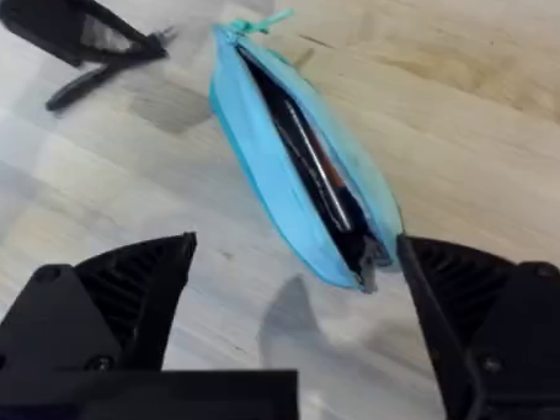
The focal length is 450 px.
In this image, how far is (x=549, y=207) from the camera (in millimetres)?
346

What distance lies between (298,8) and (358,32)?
0.064 m

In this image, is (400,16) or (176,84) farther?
(176,84)

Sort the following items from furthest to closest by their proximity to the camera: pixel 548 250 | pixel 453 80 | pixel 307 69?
pixel 307 69 > pixel 453 80 > pixel 548 250

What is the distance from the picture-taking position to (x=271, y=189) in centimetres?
30.4

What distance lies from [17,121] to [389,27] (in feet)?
1.229

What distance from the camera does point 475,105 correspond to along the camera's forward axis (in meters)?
0.374

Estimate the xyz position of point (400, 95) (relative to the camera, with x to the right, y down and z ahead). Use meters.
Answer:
(0.105, -0.100, 0.388)

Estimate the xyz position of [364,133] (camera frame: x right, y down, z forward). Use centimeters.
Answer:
(7.3, -6.6, 38.6)

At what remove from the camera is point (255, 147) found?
308 millimetres

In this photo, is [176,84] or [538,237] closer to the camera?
[538,237]

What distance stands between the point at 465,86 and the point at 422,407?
0.857ft

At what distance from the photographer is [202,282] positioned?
0.386 meters

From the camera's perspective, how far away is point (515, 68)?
0.374 m

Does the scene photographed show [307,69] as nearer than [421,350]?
No

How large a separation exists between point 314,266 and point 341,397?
11.9 cm

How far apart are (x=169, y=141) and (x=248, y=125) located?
5.36 inches

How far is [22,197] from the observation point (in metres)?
0.438

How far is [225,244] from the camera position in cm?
38.9

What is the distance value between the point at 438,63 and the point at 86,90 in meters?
0.336

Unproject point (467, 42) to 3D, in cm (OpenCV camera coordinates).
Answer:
(16.3, -14.7, 38.7)

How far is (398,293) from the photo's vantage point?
0.354 m

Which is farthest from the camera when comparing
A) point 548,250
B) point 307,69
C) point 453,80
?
point 307,69
